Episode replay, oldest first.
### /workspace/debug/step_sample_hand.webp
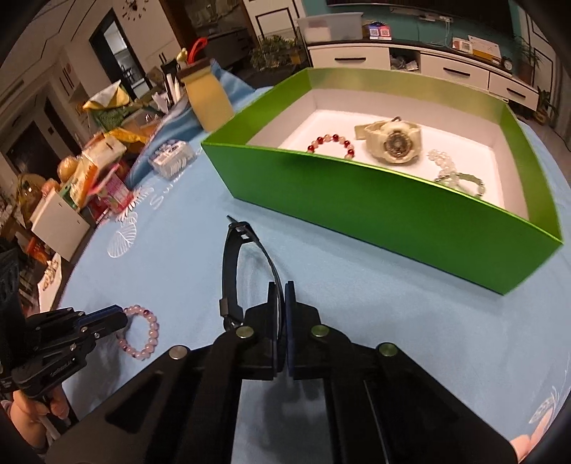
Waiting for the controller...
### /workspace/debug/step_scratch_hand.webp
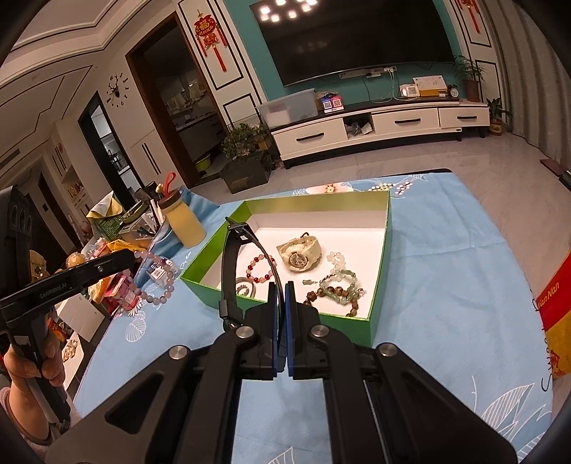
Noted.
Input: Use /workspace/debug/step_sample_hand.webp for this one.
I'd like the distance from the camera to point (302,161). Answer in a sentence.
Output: The range from the camera to point (302,161) is 0.126 metres.
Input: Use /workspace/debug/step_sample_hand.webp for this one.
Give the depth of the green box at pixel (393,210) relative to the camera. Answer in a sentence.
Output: Along the camera's viewing axis, the green box at pixel (393,210) is 0.114 metres out.
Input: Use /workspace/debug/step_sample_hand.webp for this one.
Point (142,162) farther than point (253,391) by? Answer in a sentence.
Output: The distance from the camera to point (142,162) minus the distance to point (253,391) comes out to 0.210 metres.
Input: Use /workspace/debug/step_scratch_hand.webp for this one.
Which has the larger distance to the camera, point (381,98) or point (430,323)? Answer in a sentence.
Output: Seen from the camera, of point (381,98) and point (430,323) the further one is point (381,98).
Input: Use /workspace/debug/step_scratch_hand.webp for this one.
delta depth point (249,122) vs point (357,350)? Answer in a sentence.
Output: Measured from the camera, point (249,122) sits behind point (357,350) by 1.898 metres.
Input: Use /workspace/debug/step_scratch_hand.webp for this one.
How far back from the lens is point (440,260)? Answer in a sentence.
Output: Measured from the camera, point (440,260) is 0.247 metres away.
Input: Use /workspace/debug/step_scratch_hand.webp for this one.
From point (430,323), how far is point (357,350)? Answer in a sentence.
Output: The distance from point (430,323) to point (357,350) is 0.194 metres.
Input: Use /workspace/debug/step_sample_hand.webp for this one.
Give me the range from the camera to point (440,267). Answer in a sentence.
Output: Point (440,267) appears at a camera distance of 0.124 metres.
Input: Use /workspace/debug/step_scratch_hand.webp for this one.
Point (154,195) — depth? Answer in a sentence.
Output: Point (154,195) sits 0.539 metres from the camera.
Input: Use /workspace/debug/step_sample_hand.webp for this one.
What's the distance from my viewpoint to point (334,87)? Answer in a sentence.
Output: Judging by eye, point (334,87) is 0.253 metres from the camera.
